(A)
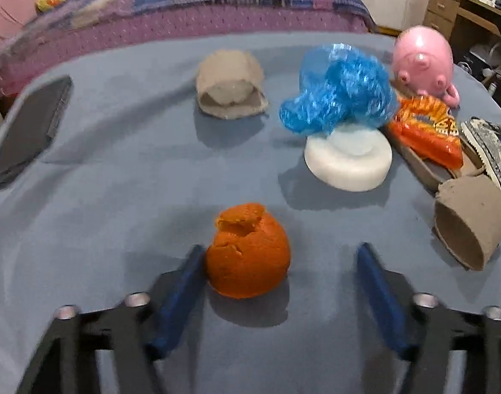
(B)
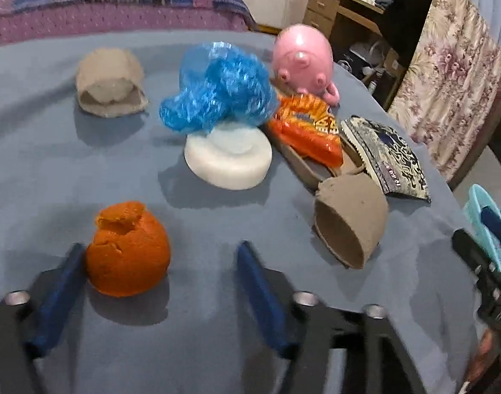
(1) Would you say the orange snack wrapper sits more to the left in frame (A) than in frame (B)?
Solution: no
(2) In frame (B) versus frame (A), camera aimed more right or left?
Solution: right
